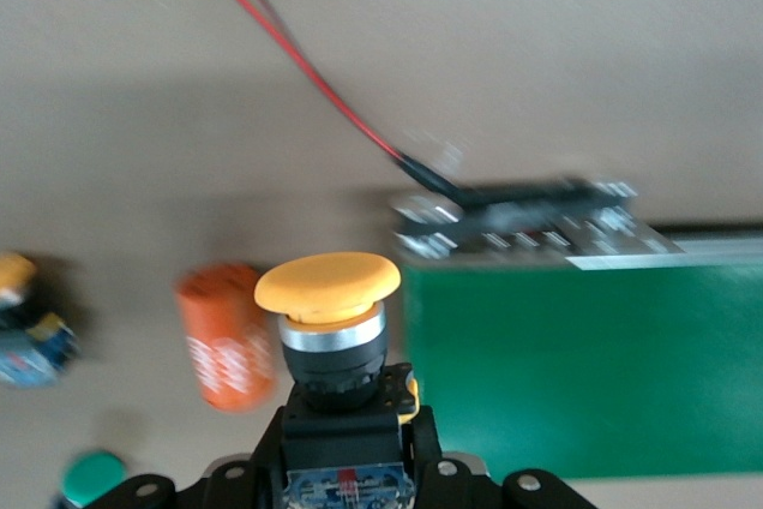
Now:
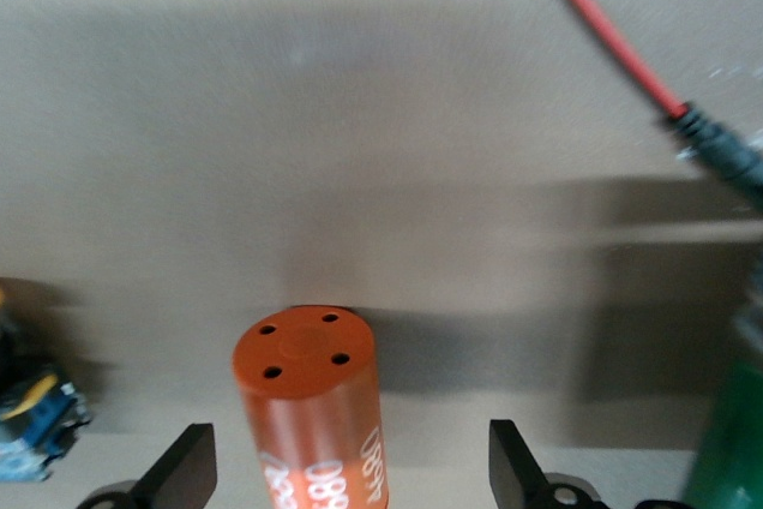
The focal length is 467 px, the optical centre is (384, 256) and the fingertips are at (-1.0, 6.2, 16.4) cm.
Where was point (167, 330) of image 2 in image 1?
[136, 284]
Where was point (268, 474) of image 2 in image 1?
[197, 356]
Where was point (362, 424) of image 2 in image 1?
[250, 322]
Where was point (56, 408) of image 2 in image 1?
[62, 340]
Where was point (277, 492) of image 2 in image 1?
[199, 363]
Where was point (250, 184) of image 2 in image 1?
[182, 192]
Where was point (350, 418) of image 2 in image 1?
[241, 316]
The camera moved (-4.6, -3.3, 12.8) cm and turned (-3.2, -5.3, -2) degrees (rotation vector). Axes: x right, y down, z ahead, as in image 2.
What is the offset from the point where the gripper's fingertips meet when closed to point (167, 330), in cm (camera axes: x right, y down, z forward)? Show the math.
Match in image 1: (136, 284)
Lens distortion: small
With the camera's turn undone = (136, 284) rotated by (3.2, 5.3, 2) degrees = (189, 250)
Shift in y = 250 - 330 = -80 px
Pixels from centre = 250 - 256 = -6 px
Depth = (focal length · move down - pixels from centre · move ahead) / shift = (467 · (-3.3) - (-6) · 12.8) / (-80) = (-1541.1 - (-76.8)) / (-80) = -1464.3 / (-80) = 18.3 cm
Right of the camera = (x - centre x) · depth / focal length = (167 - 384) · 18.3 / 467 = -8.5 cm
Down from the camera = (y - centre y) · depth / focal length = (330 - 256) · 18.3 / 467 = 2.9 cm
From the fingertips = (right, down, depth) - fingertips = (-8.5, 2.9, 18.3) - (-1.0, 6.2, 16.4) = (-7.5, -3.3, 1.9) cm
Would closing now pinch that exact spot? no
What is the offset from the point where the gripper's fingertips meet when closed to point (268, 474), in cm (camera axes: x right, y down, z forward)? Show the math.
Match in image 1: (197, 356)
Lens distortion: small
With the camera's turn undone = (197, 356) rotated by (3.2, 5.3, 2) degrees = (244, 321)
Shift in y = 321 - 474 = -153 px
Pixels from centre = 321 - 256 = 65 px
Depth = (focal length · move down - pixels from centre · move ahead) / shift = (467 · (-3.3) - 65 · 12.8) / (-153) = (-1541.1 - 832) / (-153) = -2373.1 / (-153) = 15.5 cm
Right of the camera = (x - centre x) · depth / focal length = (268 - 384) · 15.5 / 467 = -3.9 cm
Down from the camera = (y - centre y) · depth / focal length = (474 - 256) · 15.5 / 467 = 7.2 cm
From the fingertips = (right, down, depth) - fingertips = (-3.9, 7.2, 15.5) - (-1.0, 6.2, 16.4) = (-2.9, 1.0, -0.9) cm
Would closing now pinch that exact spot? maybe
